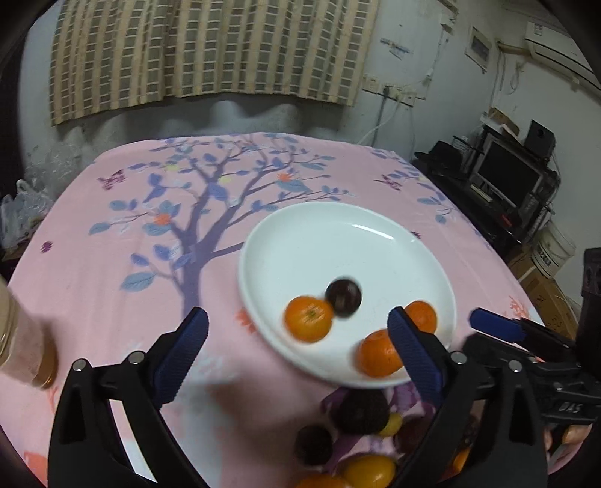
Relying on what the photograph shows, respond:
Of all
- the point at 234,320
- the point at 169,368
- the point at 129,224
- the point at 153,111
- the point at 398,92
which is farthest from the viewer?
the point at 398,92

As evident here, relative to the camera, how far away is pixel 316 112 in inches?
36.86

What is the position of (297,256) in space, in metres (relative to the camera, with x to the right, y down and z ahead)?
(0.000, 0.011, 0.277)

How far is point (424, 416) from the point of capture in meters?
0.154

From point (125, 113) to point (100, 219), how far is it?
0.808 meters

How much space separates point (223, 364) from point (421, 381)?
0.161 meters

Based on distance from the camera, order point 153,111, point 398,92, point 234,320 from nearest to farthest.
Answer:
point 234,320, point 153,111, point 398,92

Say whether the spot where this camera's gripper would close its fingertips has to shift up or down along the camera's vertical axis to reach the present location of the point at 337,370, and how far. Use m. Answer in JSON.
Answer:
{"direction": "down", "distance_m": 0.071}

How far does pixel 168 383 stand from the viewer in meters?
0.065

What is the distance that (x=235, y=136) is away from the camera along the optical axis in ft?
1.742

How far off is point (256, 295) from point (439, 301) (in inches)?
8.55

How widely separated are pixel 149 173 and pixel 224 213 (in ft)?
0.663

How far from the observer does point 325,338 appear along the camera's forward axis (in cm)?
20.4

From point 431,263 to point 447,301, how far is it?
0.065m

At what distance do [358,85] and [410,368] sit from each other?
1.009 m

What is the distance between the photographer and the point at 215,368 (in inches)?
6.67

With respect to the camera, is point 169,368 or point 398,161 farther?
point 398,161

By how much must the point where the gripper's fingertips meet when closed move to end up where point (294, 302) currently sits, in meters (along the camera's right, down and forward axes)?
(-0.002, 0.012, 0.063)

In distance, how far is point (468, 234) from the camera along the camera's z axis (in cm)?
38.6

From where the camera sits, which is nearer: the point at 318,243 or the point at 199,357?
the point at 199,357

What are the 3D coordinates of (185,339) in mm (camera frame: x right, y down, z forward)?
(-47, 39, 84)

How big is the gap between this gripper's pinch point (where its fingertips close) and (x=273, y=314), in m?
0.088

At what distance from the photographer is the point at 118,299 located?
0.617 ft

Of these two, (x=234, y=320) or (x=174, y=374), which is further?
(x=234, y=320)

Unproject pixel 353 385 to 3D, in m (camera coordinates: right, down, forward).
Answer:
(0.042, 0.103, 0.147)

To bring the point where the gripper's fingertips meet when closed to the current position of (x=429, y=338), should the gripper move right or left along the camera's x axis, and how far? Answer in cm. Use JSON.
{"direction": "right", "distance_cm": 5.5}

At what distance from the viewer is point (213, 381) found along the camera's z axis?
0.529 ft
